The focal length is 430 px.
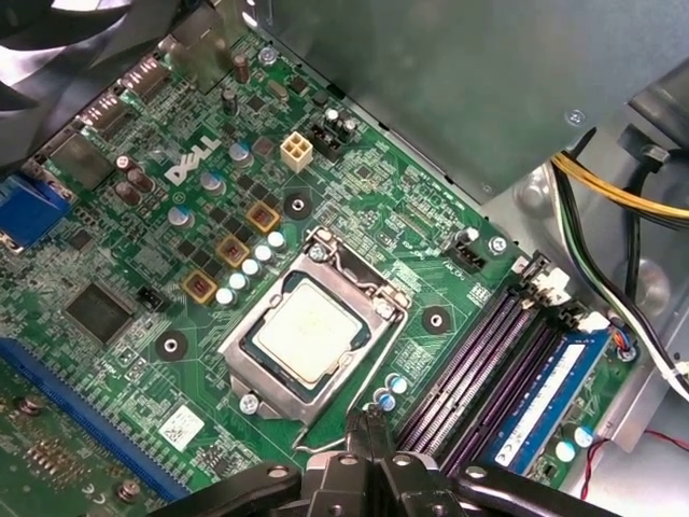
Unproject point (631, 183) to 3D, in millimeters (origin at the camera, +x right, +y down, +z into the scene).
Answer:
(145, -40, 213)

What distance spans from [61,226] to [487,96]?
0.554ft

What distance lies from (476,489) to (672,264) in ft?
0.59

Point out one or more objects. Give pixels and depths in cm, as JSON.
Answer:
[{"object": "cpu", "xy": [307, 337], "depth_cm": 16.6}]

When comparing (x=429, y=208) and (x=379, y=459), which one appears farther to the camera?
(x=429, y=208)

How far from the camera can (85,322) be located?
0.16 m

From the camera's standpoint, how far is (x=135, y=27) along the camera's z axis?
0.13 meters

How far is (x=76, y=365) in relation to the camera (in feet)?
0.53

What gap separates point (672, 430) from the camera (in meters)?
0.19

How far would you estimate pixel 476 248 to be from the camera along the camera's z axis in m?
0.18

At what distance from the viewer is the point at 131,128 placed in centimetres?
17.9

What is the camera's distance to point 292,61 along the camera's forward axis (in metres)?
0.19

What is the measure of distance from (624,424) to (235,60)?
23.0 centimetres

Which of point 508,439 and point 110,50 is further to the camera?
point 508,439

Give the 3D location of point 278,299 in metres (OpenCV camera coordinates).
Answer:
(-0.026, 0.014, 0.168)

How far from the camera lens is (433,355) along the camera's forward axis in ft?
0.58

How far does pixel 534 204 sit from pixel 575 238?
0.093ft

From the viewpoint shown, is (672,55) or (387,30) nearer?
(672,55)
